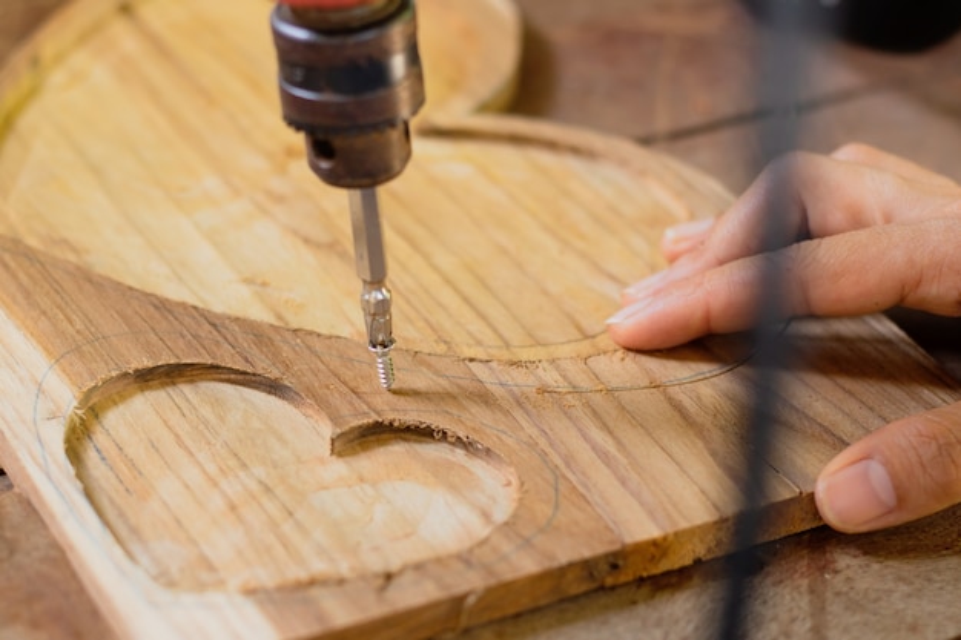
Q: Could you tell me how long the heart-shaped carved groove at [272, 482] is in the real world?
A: 10.9 cm, roughly.
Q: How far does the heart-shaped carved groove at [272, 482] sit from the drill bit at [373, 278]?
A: About 5.6 cm apart.
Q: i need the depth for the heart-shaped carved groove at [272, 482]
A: Roughly 45.2 cm.
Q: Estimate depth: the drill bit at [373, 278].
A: About 44.7 cm.
